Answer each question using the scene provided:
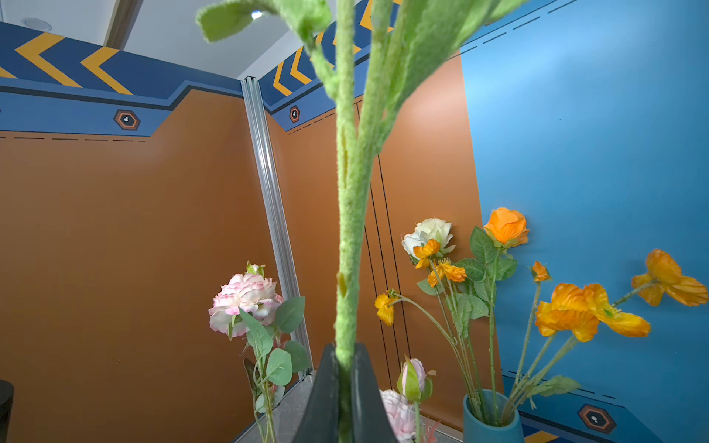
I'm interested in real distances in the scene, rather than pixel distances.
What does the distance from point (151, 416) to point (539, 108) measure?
3.206 ft

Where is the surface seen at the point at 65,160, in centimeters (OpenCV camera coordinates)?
(-55.8, -9.9, 49.4)

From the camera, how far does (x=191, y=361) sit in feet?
2.093

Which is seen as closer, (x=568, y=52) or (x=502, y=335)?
(x=568, y=52)

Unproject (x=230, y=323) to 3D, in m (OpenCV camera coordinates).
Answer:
(-0.122, 0.108, 0.263)

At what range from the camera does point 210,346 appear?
67.3 cm

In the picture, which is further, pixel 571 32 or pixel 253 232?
pixel 253 232

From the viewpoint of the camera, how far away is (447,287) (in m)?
0.450

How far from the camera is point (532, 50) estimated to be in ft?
1.305

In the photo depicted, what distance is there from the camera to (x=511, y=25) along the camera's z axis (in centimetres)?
40.8

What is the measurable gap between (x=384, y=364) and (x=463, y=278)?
41.9 cm

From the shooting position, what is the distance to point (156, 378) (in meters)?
0.579

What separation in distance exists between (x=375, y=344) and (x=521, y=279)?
415 millimetres

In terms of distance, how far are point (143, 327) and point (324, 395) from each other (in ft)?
2.316

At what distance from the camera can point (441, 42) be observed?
65 mm

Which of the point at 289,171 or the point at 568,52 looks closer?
the point at 568,52

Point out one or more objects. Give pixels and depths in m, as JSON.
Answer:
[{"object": "blue vase", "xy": [491, 418], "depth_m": 0.375}]

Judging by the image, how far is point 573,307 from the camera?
26.8 centimetres
